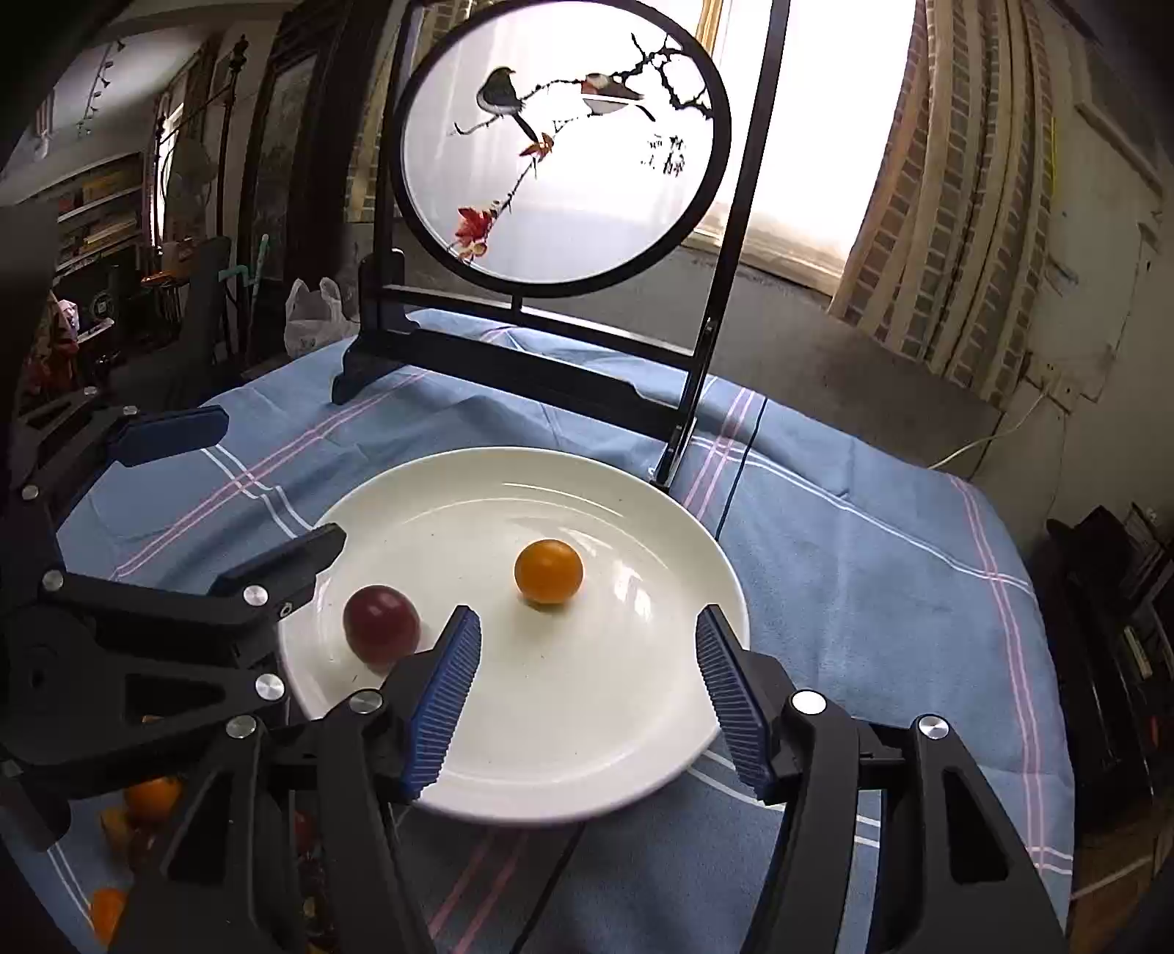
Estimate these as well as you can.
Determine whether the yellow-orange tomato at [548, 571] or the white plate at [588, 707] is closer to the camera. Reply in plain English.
For the yellow-orange tomato at [548, 571] versus the white plate at [588, 707], closer to the camera is the white plate.

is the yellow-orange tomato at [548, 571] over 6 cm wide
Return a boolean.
False

